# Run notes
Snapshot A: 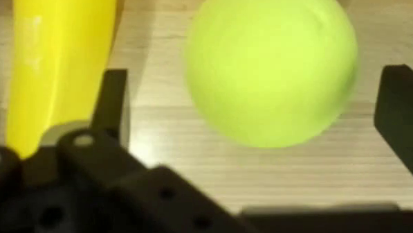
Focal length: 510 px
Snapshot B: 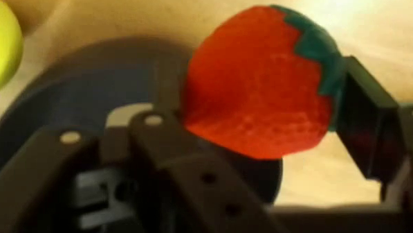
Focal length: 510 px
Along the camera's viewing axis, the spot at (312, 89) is 14.5 centimetres out.
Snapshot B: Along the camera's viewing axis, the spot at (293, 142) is 14.9 centimetres out.
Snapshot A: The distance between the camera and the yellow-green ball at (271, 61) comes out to 15.5 centimetres.
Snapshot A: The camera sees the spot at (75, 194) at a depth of 10.9 centimetres.
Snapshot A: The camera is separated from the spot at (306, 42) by 15.5 centimetres.
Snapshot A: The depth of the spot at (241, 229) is 8.2 centimetres.
